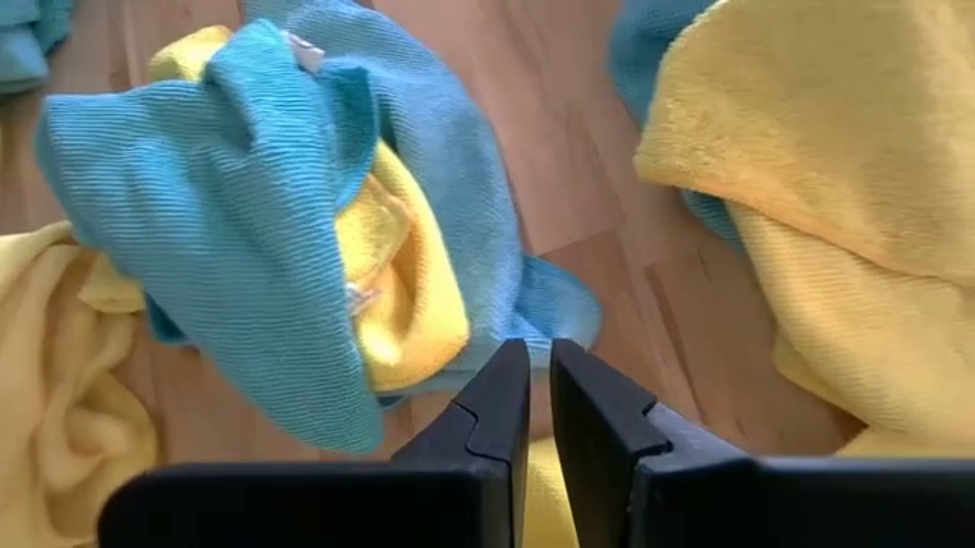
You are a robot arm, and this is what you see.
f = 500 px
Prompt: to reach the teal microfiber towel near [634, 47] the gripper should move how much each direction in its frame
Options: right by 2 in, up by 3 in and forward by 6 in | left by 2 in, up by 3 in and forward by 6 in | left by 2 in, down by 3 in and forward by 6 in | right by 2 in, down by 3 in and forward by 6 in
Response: right by 2 in, up by 3 in and forward by 6 in

